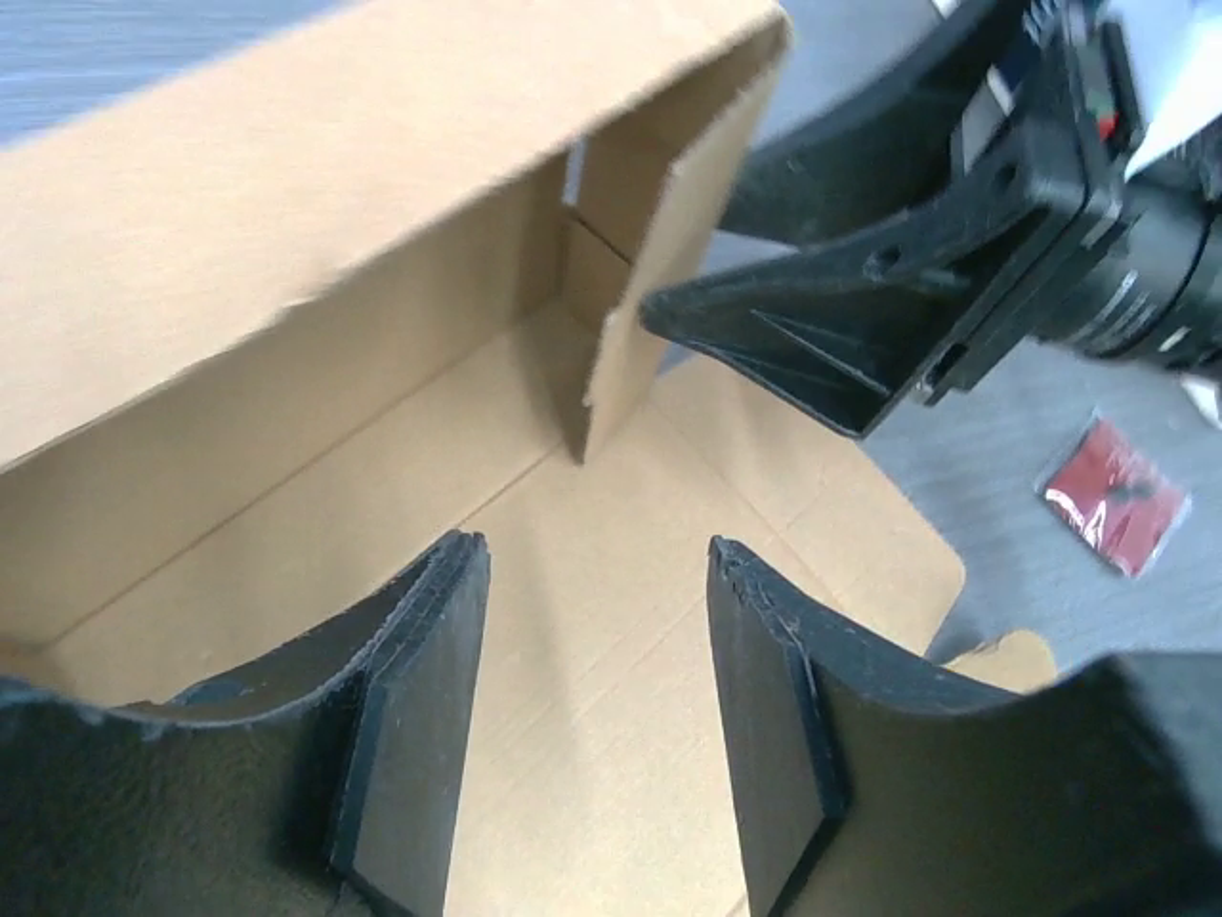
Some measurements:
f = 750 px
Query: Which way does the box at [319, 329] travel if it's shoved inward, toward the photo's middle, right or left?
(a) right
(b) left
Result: a
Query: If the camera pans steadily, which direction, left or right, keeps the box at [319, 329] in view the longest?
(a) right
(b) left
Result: b
